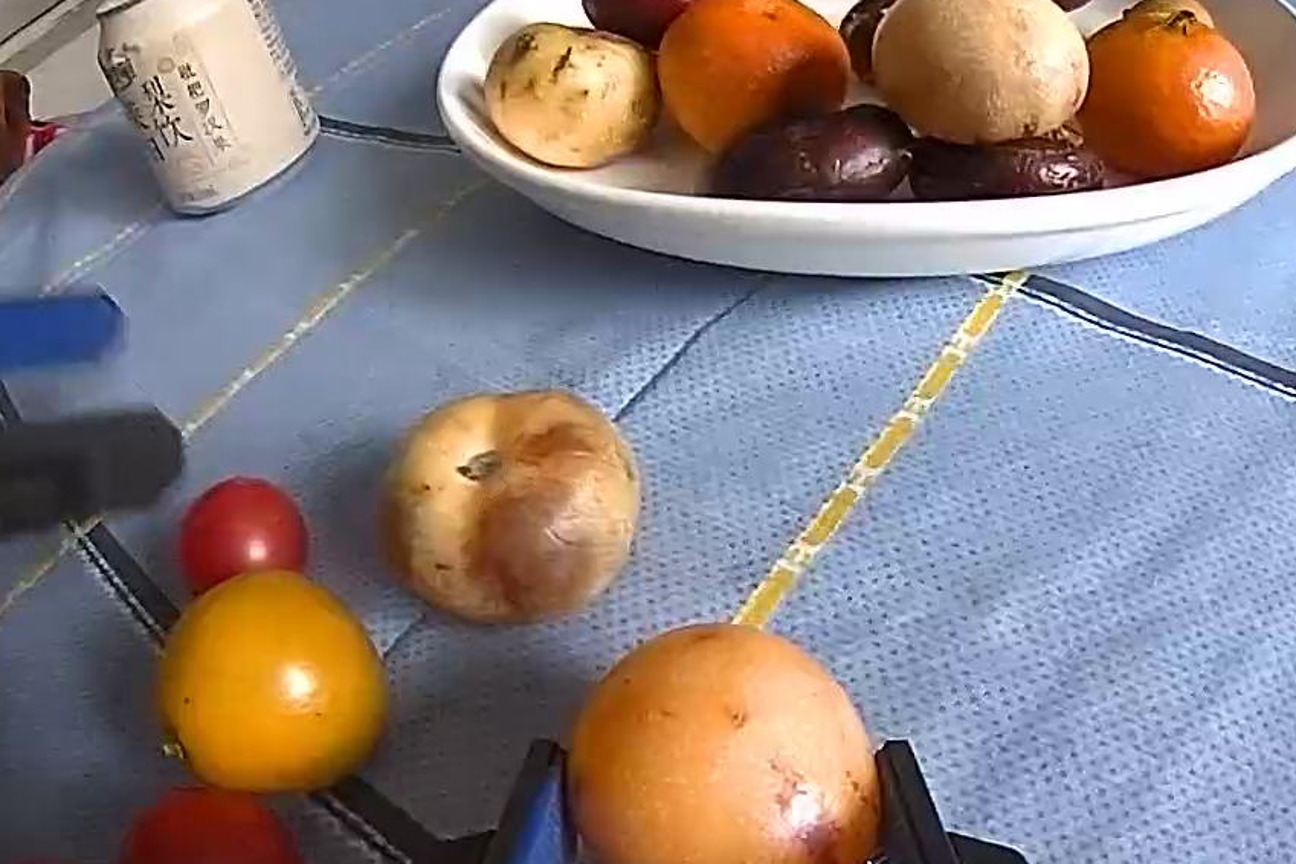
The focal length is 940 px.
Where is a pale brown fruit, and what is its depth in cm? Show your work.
Location: (515, 502)
Edges: (384, 513), (641, 503)
Span in pixels = √((641 − 384)² + (513 − 503)²) = 257 px
Actual span ≈ 4.3 cm
Depth = focal length × actual span ÷ span in pixels = 940 × 4.3 ÷ 257 = 15.7 cm
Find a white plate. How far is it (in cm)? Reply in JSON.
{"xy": [870, 237], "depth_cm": 16.3}
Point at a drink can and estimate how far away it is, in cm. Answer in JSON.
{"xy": [202, 86], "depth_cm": 25.3}
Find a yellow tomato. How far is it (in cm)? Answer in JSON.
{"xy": [267, 681], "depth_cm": 12.6}
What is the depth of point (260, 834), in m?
0.123
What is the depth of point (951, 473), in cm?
17.0
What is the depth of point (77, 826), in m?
0.146
